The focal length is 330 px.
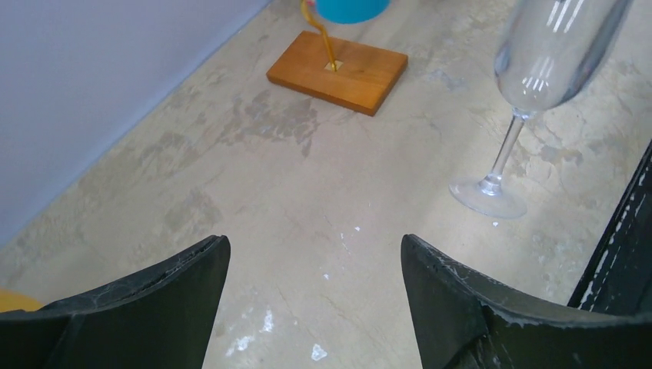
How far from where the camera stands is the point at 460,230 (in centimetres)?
39.5

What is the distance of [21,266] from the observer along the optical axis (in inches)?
20.09

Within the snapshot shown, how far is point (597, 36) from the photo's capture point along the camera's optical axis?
0.667 ft

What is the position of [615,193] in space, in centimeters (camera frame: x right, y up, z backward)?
(32.9, -0.6, -37.7)

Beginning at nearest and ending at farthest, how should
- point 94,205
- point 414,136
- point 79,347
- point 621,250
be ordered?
point 79,347
point 621,250
point 414,136
point 94,205

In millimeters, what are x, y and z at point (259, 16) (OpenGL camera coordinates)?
(-152, 364, -697)

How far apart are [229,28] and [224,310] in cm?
57.4

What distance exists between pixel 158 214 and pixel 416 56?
48.3cm

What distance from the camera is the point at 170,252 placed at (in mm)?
465

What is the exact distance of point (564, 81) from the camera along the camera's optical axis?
0.729 ft

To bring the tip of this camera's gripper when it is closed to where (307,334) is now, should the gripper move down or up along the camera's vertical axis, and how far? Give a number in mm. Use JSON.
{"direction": "down", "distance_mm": 142}

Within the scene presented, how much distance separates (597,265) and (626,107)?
22.8 cm

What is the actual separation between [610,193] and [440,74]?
276mm

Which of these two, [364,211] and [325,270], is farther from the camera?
[364,211]

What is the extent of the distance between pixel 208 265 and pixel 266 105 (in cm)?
47.6

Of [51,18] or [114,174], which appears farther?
[114,174]

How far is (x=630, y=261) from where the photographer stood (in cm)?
33.8

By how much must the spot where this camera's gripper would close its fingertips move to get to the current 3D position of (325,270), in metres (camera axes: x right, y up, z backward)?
(0.001, -0.076, -0.258)

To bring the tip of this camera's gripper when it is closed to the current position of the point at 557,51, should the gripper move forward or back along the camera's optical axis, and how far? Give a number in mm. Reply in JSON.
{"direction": "forward", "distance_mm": 65}

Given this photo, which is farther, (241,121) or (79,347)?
(241,121)

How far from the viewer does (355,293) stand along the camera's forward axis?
38.6 centimetres

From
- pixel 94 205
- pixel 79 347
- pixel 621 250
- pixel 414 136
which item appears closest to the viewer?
pixel 79 347

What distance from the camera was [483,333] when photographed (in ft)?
0.234

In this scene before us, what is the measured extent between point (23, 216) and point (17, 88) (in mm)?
217

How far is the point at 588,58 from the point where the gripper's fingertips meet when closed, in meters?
0.216

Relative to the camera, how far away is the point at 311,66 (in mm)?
557

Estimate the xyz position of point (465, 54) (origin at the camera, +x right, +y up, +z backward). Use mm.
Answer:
(215, 214, -525)
